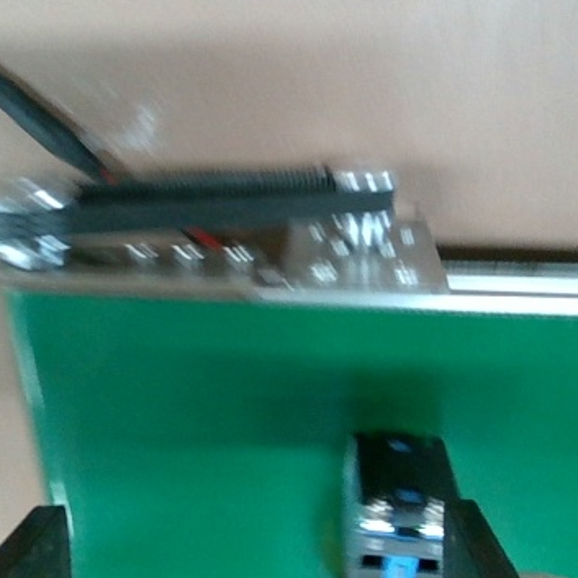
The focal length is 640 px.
Query: To aim at the yellow-capped button near (393, 541), where should the TCP go, across and up or down? No need to be exact. Answer in a sentence.
Result: Go 4 centimetres to the right and 1 centimetre down.
